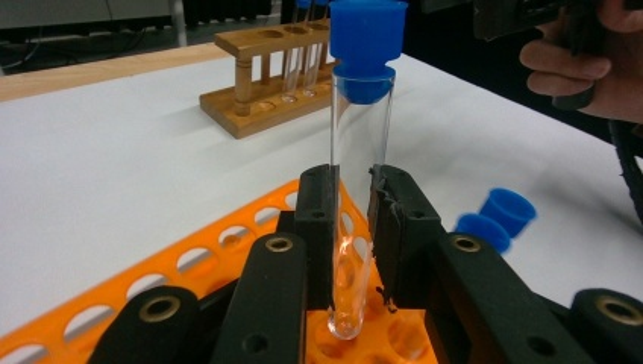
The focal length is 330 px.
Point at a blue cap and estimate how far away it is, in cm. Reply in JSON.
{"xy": [367, 21], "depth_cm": 5.6}
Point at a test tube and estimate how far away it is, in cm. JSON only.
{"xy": [301, 28], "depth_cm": 31.3}
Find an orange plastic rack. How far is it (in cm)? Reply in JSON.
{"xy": [382, 340], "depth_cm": 14.0}
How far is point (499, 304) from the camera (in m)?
0.054
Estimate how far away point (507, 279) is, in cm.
6.0
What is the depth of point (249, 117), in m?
0.315
